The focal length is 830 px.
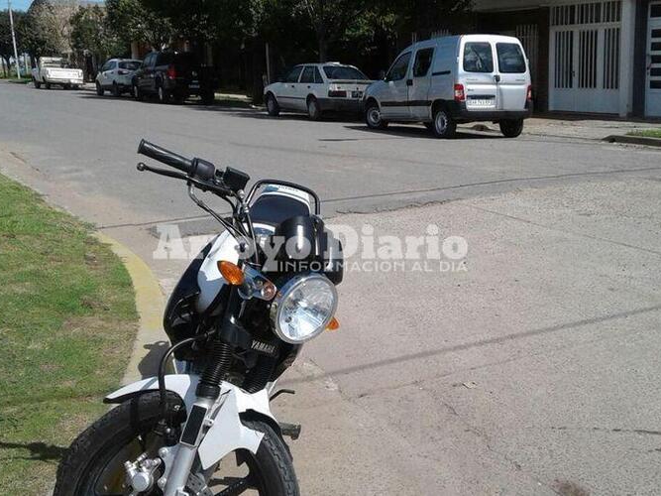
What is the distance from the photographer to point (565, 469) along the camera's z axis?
3964mm

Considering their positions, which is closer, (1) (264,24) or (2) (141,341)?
(2) (141,341)

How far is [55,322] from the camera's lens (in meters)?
5.59

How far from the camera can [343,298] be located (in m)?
6.67

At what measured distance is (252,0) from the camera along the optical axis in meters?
29.3

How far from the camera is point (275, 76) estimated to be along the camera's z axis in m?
34.1

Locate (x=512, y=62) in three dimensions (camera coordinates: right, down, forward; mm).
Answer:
(3863, -3938, 17771)

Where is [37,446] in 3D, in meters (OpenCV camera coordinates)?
(-1.41, 0.95, 3.96)

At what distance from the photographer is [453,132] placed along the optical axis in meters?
17.8

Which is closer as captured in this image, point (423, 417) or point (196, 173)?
point (196, 173)

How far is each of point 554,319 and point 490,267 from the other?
137cm

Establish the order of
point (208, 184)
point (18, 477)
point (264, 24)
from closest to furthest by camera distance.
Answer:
point (208, 184), point (18, 477), point (264, 24)

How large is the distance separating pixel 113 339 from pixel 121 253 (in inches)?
94.0

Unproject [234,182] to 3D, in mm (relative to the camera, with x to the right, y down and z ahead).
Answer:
(-361, -248, 3127)

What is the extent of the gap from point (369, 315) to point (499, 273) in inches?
59.8

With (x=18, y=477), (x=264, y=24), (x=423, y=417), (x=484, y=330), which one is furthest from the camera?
(x=264, y=24)

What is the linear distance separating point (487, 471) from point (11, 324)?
10.8 ft

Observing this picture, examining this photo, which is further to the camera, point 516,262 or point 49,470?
point 516,262

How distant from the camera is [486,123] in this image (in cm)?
2127

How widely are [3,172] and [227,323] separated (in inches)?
431

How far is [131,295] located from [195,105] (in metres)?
25.7

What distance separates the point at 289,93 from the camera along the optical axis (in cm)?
2424

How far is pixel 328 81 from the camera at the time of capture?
22.5 m
